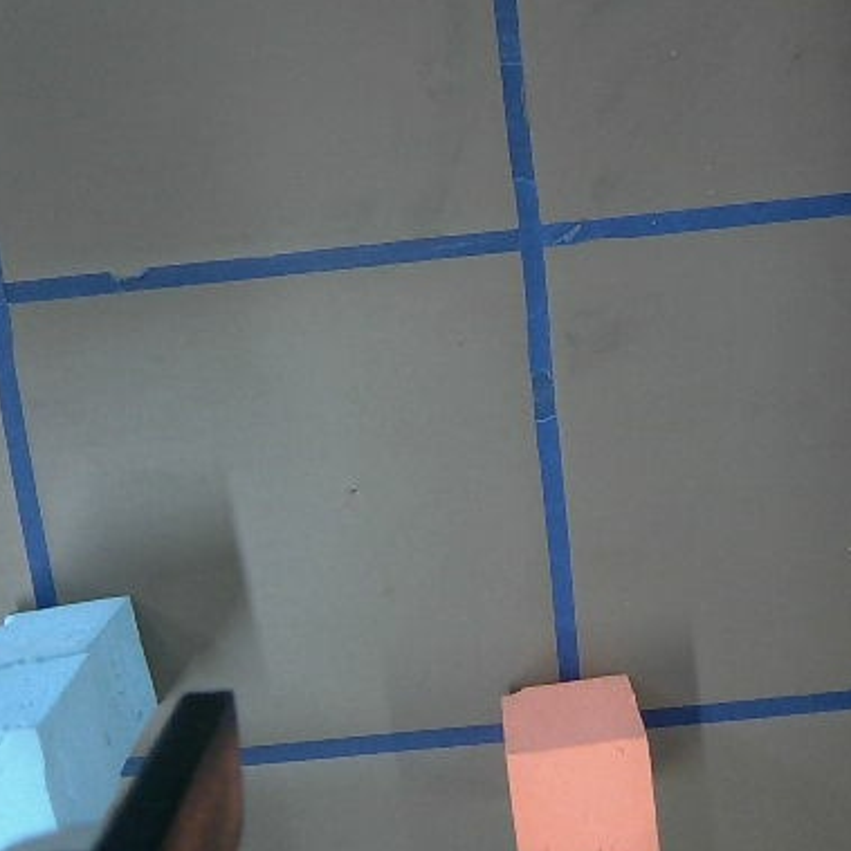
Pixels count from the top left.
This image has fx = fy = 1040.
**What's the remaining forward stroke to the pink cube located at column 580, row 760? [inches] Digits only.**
10.7

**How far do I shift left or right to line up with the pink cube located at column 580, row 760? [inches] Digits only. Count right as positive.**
1.3

